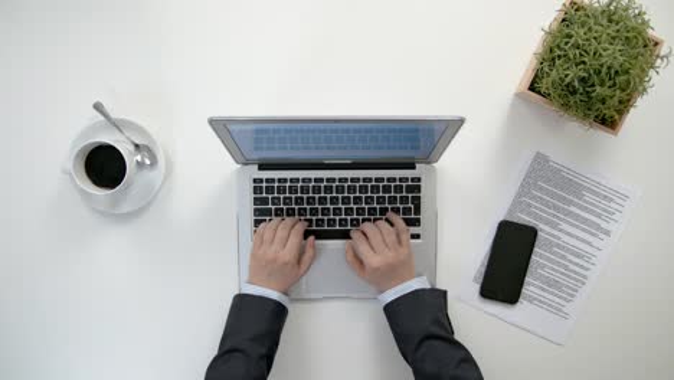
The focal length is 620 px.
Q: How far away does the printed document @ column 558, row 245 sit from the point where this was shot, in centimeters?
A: Approximately 105.6 centimeters.
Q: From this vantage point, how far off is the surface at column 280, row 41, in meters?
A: Roughly 1.032 meters.
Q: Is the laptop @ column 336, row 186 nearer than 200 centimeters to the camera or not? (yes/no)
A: yes
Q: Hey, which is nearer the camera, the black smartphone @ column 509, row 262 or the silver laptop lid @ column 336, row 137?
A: The silver laptop lid.
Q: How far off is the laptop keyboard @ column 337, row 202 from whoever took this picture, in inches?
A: The laptop keyboard @ column 337, row 202 sits about 39.4 inches away.
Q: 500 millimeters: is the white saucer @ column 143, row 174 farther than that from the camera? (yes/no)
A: yes
